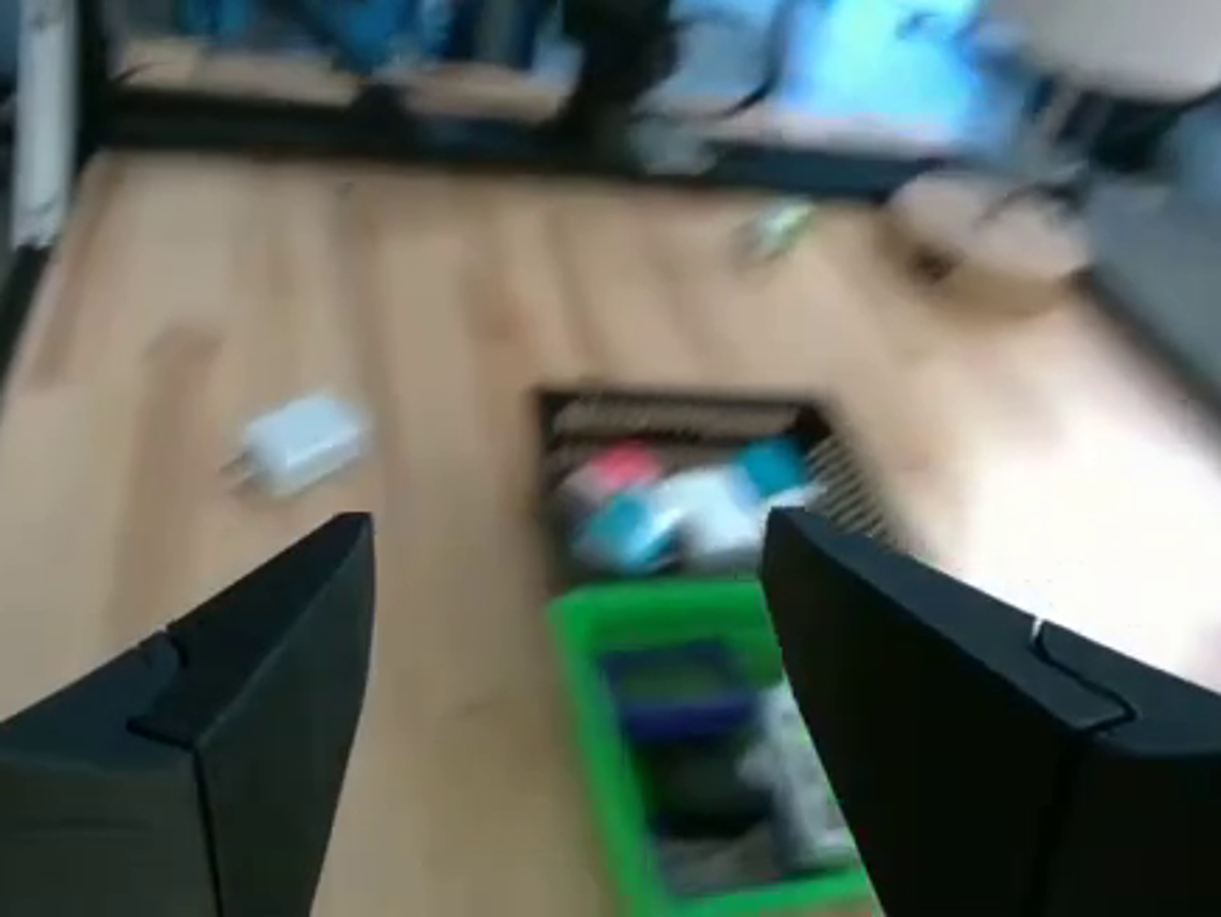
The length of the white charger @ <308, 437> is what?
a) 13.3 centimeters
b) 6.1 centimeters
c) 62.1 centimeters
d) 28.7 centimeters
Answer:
b
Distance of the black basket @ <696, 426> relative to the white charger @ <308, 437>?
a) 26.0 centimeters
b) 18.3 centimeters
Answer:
b
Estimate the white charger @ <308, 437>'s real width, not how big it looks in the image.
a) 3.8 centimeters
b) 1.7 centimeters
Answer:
a
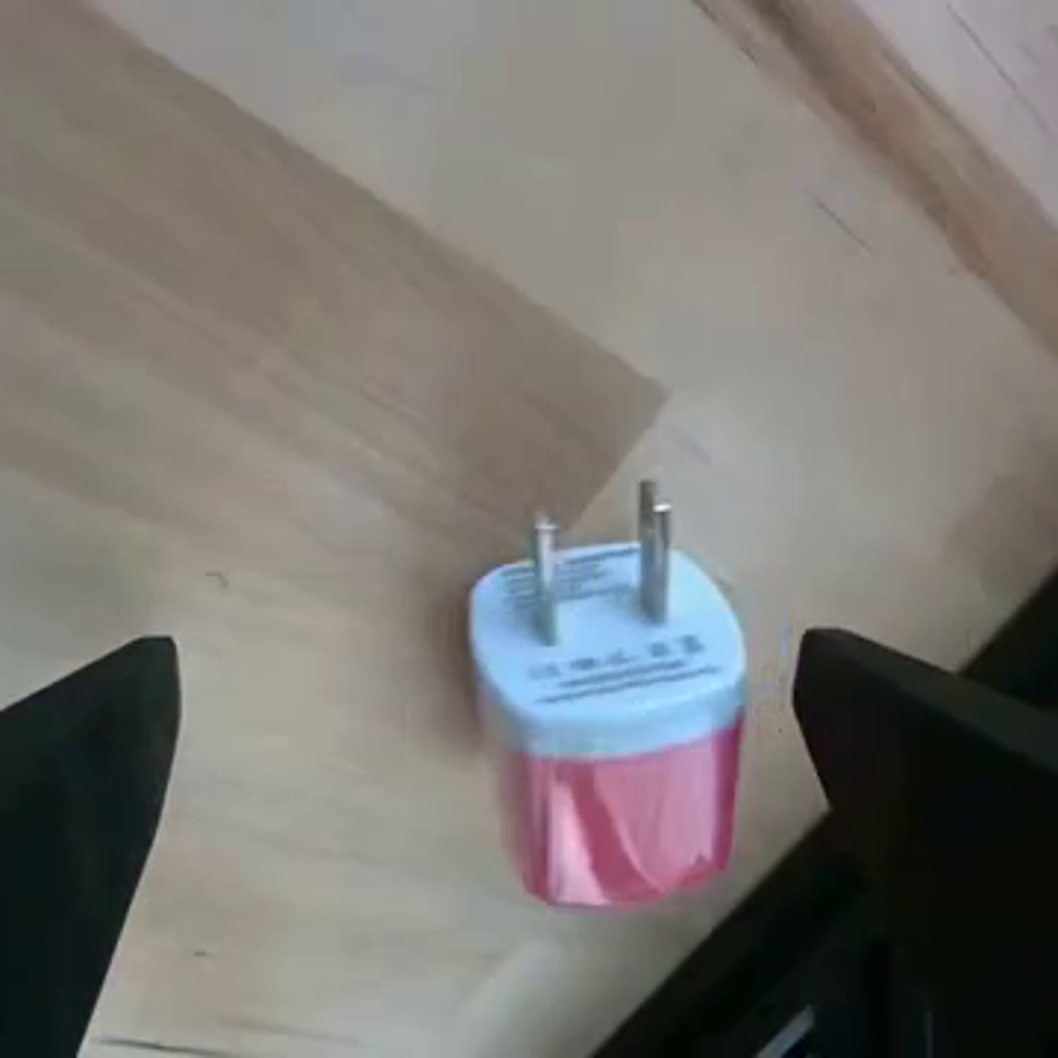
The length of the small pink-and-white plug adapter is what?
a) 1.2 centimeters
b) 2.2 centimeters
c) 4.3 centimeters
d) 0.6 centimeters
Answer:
c
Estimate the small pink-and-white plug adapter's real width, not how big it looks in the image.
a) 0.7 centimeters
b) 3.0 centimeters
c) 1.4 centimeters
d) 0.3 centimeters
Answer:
b
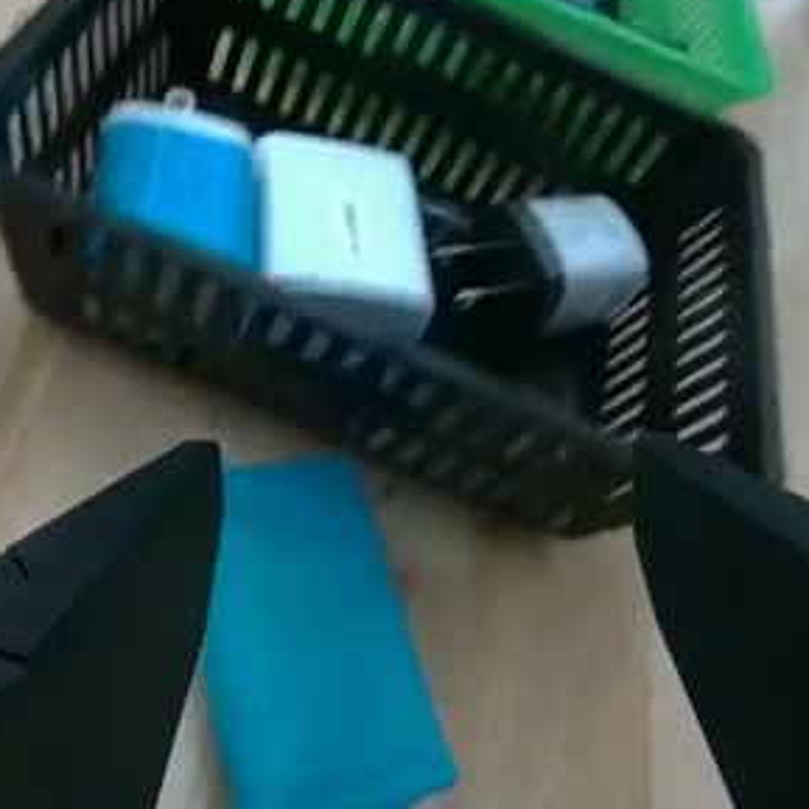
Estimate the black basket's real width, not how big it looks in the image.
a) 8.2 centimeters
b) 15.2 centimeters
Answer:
b
